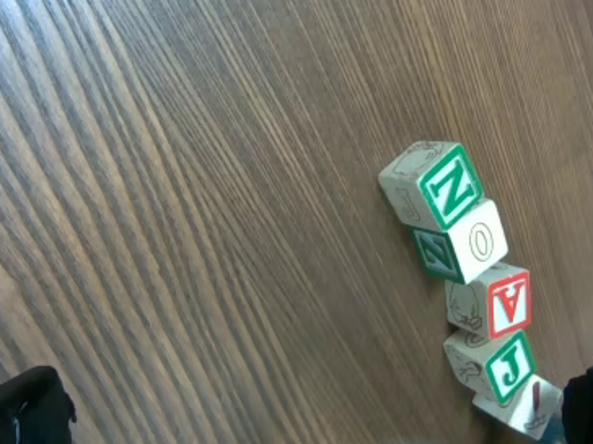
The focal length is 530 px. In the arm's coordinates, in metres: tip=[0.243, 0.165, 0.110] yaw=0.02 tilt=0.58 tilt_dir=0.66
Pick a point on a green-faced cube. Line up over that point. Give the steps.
Green-faced cube: pixel (430, 184)
Going straight down, the gripper lands at: (170, 259)
Error right in the image ~ 0.103 m
Error up in the image ~ 0.028 m
Image right, in the arm's axes = (cos(yaw), sin(yaw)) = (cos(0.02), sin(0.02)) = (1.000, 0.020)
Image up, in the arm's axes = (-sin(yaw), cos(yaw)) = (-0.020, 1.000)
Move = error right * image right + error up * image up = 0.103 * (1.000, 0.020) + 0.028 * (-0.020, 1.000) = (0.102, 0.030) m
New position = tip + move = (0.243, 0.165) + (0.102, 0.030) = (0.345, 0.195) m
Length of the move = sqrt(0.102**2 + 0.030**2) = 0.106 m
Lined up before the move (within 0.02 m)? 0.106 >= 0.02, so no
